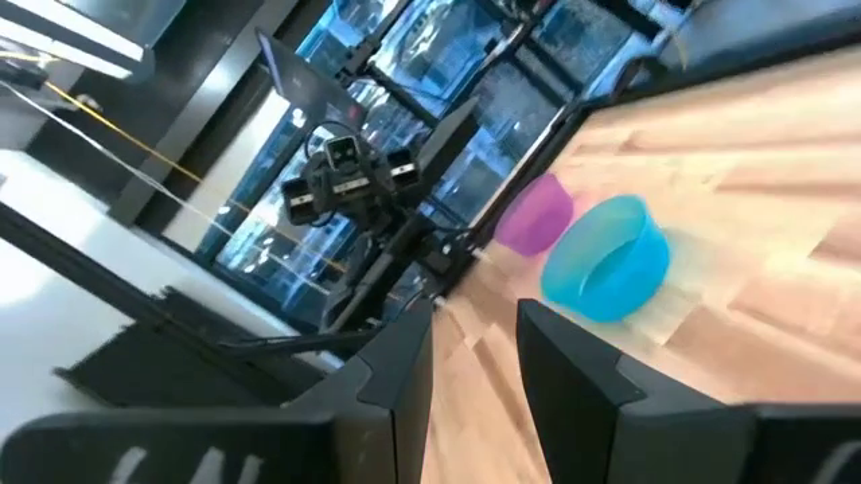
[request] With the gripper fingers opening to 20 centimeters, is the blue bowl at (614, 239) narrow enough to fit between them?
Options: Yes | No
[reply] Yes
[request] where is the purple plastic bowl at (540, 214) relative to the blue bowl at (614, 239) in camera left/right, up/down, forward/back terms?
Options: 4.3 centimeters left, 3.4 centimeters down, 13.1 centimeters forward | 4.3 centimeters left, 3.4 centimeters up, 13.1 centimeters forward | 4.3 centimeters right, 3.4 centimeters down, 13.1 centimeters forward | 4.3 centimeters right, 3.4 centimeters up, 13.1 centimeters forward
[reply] 4.3 centimeters left, 3.4 centimeters up, 13.1 centimeters forward
